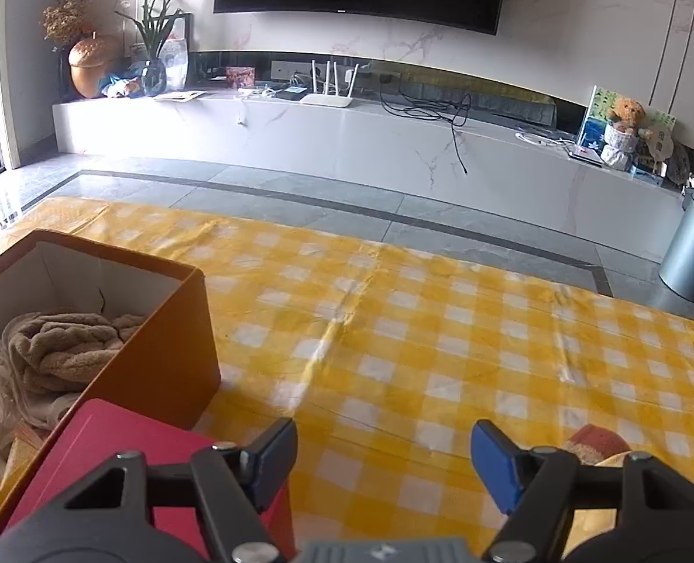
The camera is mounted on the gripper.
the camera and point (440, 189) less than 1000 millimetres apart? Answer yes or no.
no
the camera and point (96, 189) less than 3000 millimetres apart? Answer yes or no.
yes
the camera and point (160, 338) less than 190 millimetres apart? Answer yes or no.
no
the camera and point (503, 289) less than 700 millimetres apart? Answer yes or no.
yes
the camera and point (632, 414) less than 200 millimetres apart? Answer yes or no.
no
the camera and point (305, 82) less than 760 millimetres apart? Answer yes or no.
no
